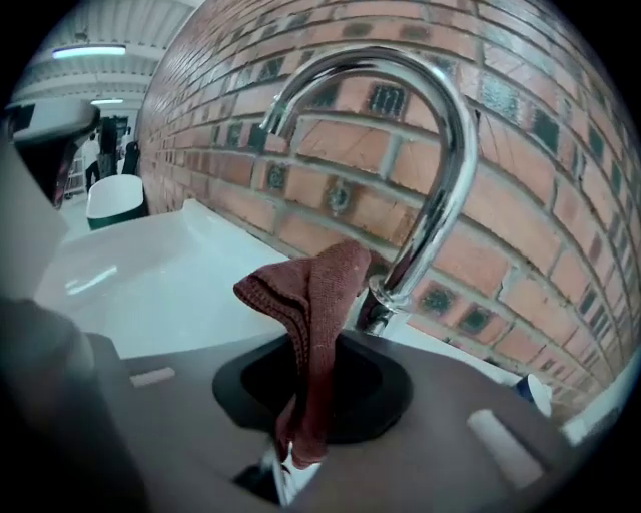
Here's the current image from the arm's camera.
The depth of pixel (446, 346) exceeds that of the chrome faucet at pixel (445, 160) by 0.093 m.
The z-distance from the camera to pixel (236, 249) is 0.250 m.
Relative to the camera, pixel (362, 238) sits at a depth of 0.174 m.
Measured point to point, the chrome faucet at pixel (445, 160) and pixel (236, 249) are 0.291 m apart.
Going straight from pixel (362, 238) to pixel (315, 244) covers 0.064 m.
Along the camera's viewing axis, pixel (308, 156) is 0.171 m out.
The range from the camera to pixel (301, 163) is 0.178 m.
